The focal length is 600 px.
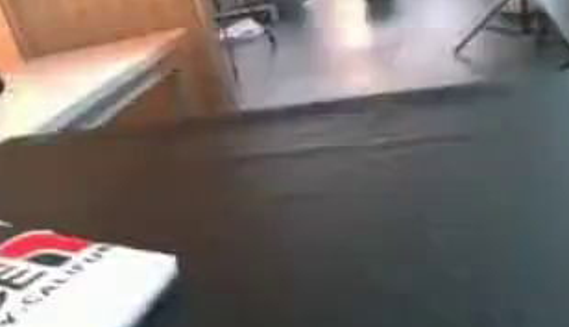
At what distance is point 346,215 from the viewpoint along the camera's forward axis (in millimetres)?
429

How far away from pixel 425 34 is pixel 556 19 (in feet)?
3.312

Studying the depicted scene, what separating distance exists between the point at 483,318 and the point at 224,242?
0.622ft

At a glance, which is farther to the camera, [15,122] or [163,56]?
[163,56]

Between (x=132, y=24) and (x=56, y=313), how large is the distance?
1.308 metres

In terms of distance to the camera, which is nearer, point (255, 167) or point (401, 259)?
point (401, 259)

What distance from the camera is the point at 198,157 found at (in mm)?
593

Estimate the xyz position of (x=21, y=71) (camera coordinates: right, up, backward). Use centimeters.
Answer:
(-61.2, 21.6, -136.1)

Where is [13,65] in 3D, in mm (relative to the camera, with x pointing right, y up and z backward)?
(-673, 244, -1454)

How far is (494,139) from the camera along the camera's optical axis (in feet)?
1.594

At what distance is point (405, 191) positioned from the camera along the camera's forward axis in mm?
444

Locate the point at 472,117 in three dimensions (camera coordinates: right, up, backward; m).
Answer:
(0.154, 0.037, -0.529)

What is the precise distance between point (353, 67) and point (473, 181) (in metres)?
3.276

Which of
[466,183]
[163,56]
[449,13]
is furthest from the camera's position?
[449,13]

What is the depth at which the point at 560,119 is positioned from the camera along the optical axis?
490mm

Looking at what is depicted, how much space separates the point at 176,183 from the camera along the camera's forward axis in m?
0.549

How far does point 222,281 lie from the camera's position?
0.385 m

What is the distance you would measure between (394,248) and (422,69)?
308.5 cm

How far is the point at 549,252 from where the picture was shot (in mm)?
346

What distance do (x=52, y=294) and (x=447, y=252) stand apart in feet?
0.800

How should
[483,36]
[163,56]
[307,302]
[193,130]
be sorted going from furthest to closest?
[483,36] → [163,56] → [193,130] → [307,302]

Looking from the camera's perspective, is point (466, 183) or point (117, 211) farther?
point (117, 211)

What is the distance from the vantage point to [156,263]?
0.383 m
